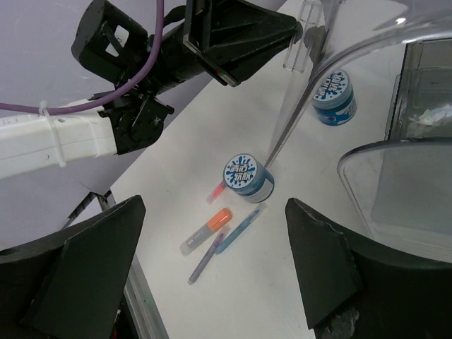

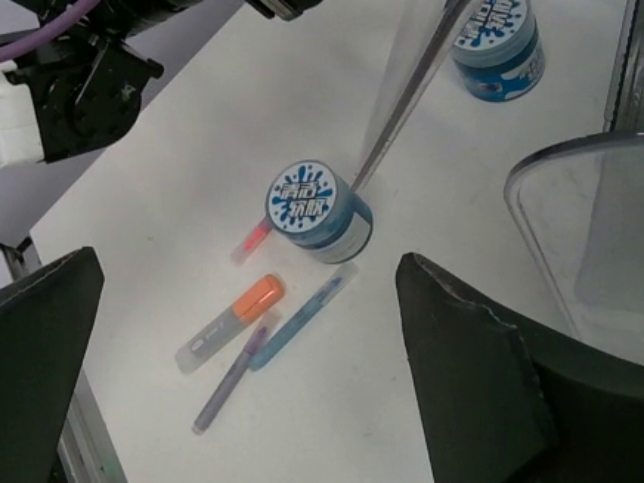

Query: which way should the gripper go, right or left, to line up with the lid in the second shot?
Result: right
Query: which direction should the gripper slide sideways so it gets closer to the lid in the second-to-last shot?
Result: right
